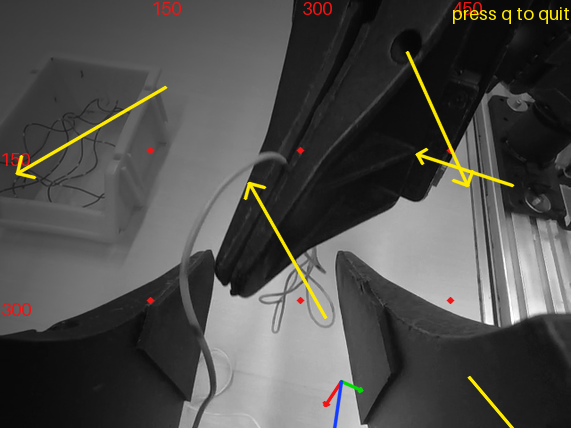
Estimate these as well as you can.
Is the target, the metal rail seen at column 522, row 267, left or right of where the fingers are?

Relative to my fingers, the metal rail seen at column 522, row 267 is on my right.

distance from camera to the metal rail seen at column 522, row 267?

The distance between the camera and the metal rail seen at column 522, row 267 comes out to 368 mm.

